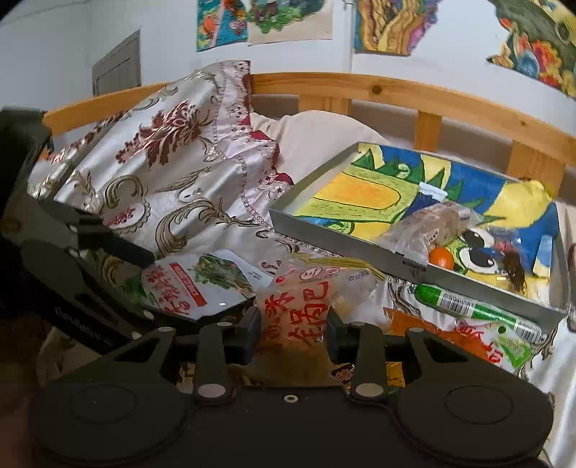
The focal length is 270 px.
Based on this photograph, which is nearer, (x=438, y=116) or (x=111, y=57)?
(x=438, y=116)

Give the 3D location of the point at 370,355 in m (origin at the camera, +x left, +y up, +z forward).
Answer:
(-0.023, -0.031, 0.073)

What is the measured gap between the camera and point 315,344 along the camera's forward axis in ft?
0.410

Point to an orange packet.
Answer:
[432, 324]

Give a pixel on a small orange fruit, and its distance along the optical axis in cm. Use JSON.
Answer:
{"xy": [441, 257], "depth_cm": 21.7}

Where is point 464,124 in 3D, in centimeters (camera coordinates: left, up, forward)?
(-31.4, 22.6, 37.6)

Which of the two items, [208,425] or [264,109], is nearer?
[208,425]

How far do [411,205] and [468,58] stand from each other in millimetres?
361

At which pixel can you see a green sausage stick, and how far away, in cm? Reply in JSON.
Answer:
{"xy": [468, 306], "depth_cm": 19.7}

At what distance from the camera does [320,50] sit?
1.645ft

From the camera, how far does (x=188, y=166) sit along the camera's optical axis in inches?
16.30

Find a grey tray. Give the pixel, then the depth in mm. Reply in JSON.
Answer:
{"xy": [342, 245], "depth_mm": 277}

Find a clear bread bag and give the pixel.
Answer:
[425, 223]

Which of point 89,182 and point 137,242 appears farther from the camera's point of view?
point 89,182

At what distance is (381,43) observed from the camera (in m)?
0.419

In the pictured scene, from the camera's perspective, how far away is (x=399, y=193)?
1.203 feet

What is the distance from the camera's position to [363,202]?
0.363 m

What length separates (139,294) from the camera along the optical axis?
0.653 feet

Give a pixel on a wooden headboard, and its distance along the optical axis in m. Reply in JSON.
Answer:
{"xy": [396, 94], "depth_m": 0.411}

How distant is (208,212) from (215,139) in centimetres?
21.4

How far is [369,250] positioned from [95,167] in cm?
38.1

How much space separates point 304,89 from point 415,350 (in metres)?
0.579

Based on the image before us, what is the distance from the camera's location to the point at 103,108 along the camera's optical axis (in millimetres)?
411
